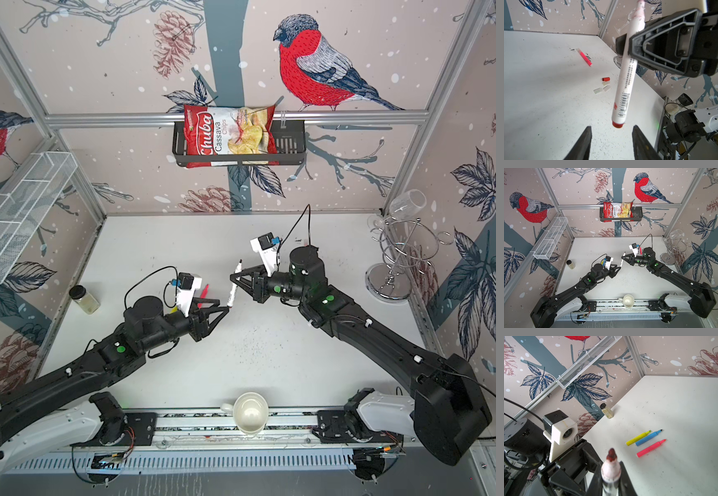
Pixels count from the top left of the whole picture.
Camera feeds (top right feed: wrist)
**How far in the gripper's pointing direction does the white pen at <625, 86> lie beyond the fingertips?**
Approximately 1.6 cm.

**The white pen at <625, 86>, left or right of the fingertips, and how much?**
1.5 cm right, approximately.

**Up or down, and how much, to bring the fingers in line with the white pen at <625, 86> in the wrist camera picture?**
That's 4.0 cm up, gripper frame.

